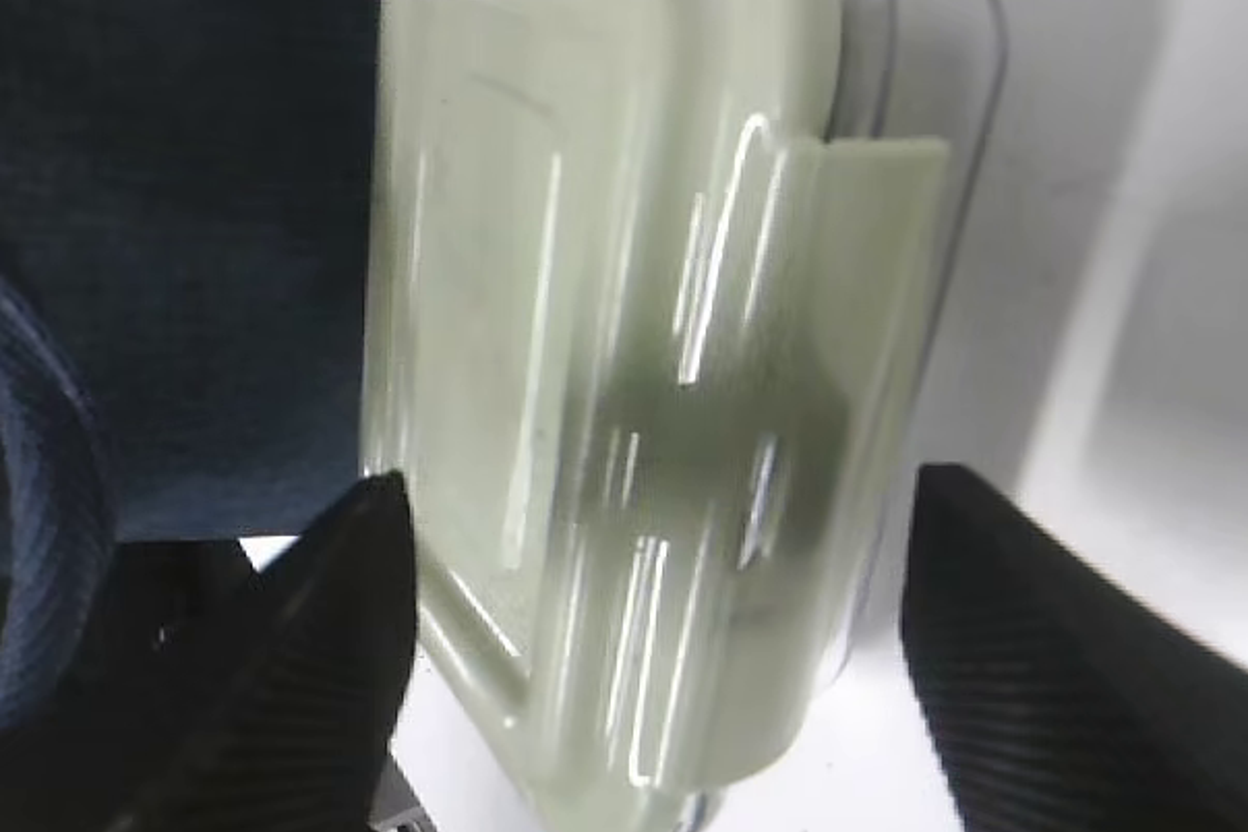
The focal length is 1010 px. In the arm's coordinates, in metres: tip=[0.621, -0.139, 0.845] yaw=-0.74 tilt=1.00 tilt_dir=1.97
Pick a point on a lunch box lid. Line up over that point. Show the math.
Lunch box lid: pixel (624, 381)
Spot straight below the gripper: (699, 524)
Offset right in the image ≈ -0.009 m
Offset up in the image ≈ 0.017 m
Image right, in the arm's axes = (cos(yaw), sin(yaw)) = (cos(-0.74), sin(-0.74)) = (0.738, -0.674)
Image up, in the arm's axes = (-sin(yaw), cos(yaw)) = (0.674, 0.738)
Move = offset right · image right + offset up · image up = -0.009 · (0.738, -0.674) + 0.017 · (0.674, 0.738) = (0.005, 0.019) m
New position = tip + move = (0.621, -0.139) + (0.005, 0.019) = (0.626, -0.120) m
Length of the move = √(0.005² + 0.019²) = 0.01965 m
Lined up already (within 0.02 m)? 0.01965 < 0.02, so yes
